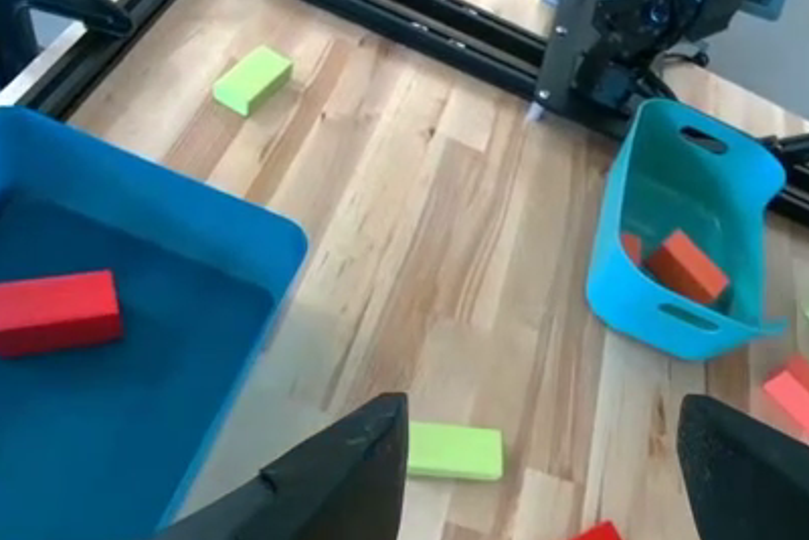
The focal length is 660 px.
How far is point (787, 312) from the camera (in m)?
0.596
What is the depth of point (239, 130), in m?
0.481
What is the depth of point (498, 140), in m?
0.574
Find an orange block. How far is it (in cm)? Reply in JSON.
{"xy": [803, 391], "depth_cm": 51.5}
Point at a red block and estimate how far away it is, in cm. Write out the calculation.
Location: (53, 314)
Edges: (46, 277), (54, 349)
Apparent span = sqrt((54 - 46)^2 + (349 - 277)^2) = 72 px
Actual span: about 3.9 cm
Depth = focal length * actual span / apparent span = 660 * 3.9 / 72 = 35.8 cm
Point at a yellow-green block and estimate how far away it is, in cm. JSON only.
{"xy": [259, 73], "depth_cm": 49.8}
